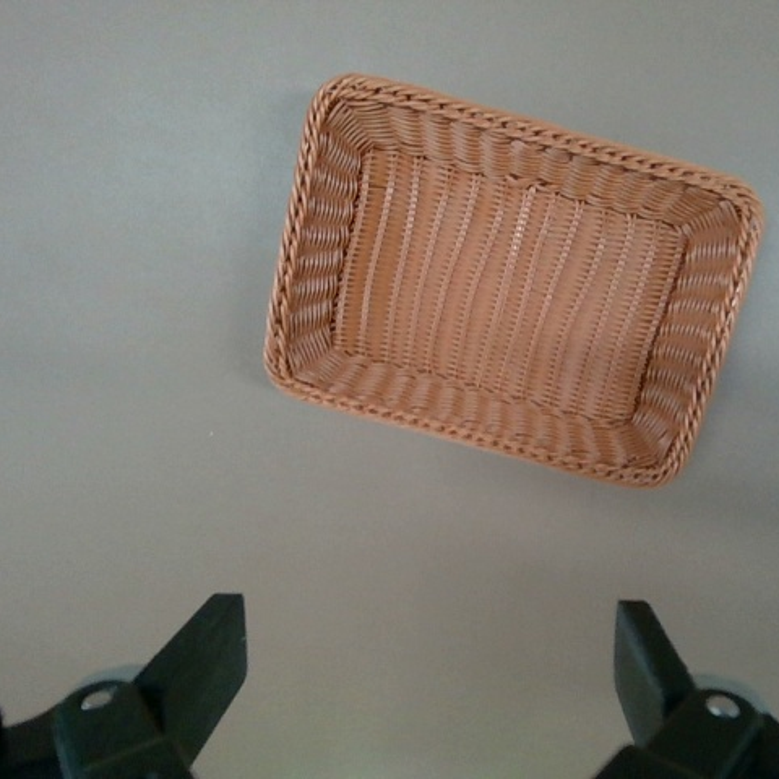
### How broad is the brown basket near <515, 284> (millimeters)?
~342 millimeters

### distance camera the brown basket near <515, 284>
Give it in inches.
~20.9 inches

